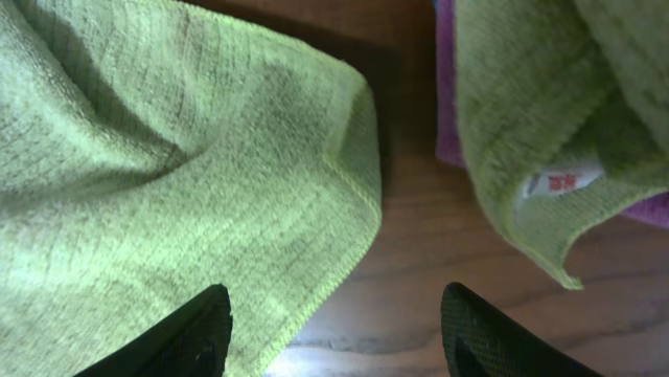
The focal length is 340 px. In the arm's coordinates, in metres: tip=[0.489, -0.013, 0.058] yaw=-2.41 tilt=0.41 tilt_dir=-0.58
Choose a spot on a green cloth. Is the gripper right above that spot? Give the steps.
Green cloth: pixel (189, 155)
Where the gripper would land: (346, 259)
Error right in the image ≈ -0.078 m
Error up in the image ≈ 0.047 m
Image right, in the arm's axes = (cos(yaw), sin(yaw)) = (cos(-2.41), sin(-2.41)) = (-0.744, -0.668)
Image up, in the arm's axes = (-sin(yaw), cos(yaw)) = (0.668, -0.744)
Move = error right * image right + error up * image up = -0.078 * (-0.744, -0.668) + 0.047 * (0.668, -0.744) = (0.089, 0.017) m
New position = tip + move = (0.489, -0.013) + (0.089, 0.017) = (0.578, 0.004) m
Length of the move = sqrt(0.089^2 + 0.017^2) = 0.091 m
Lined up (within 0.02 m)? 0.091 >= 0.02, so no
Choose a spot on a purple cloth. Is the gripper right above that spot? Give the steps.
Purple cloth: pixel (649, 211)
Where the gripper would land: (346, 259)
Error right in the image ≈ 0.112 m
Error up in the image ≈ 0.026 m
Image right, in the arm's axes = (cos(yaw), sin(yaw)) = (cos(-2.41), sin(-2.41)) = (-0.744, -0.668)
Image up, in the arm's axes = (-sin(yaw), cos(yaw)) = (0.668, -0.744)
Move = error right * image right + error up * image up = 0.112 * (-0.744, -0.668) + 0.026 * (0.668, -0.744) = (-0.066, -0.094) m
New position = tip + move = (0.489, -0.013) + (-0.066, -0.094) = (0.423, -0.107) m
Length of the move = sqrt((-0.066)^2 + (-0.094)^2) = 0.115 m
Lined up (within 0.02 m)? 0.115 >= 0.02, so no
